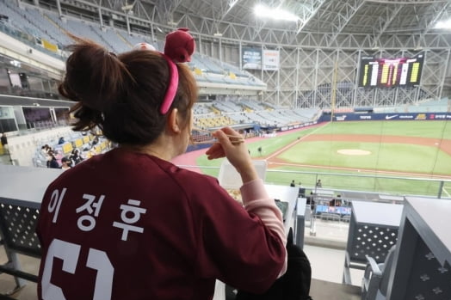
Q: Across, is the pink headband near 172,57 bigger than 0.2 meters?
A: No
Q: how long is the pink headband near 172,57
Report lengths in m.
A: I'd guess 0.190 meters.
